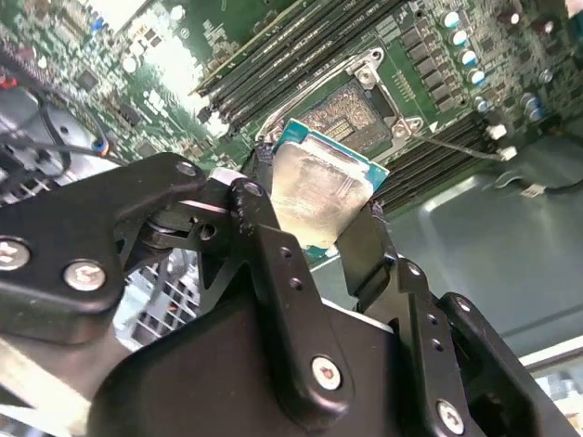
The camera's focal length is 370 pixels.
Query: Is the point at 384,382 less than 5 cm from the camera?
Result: No.
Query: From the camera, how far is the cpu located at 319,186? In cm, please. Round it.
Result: 14 cm.
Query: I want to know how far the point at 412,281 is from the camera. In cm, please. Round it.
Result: 11 cm.
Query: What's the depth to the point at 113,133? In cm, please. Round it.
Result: 26 cm.
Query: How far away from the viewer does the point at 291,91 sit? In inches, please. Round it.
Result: 10 in.
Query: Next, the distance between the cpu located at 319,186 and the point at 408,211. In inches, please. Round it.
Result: 7 in.
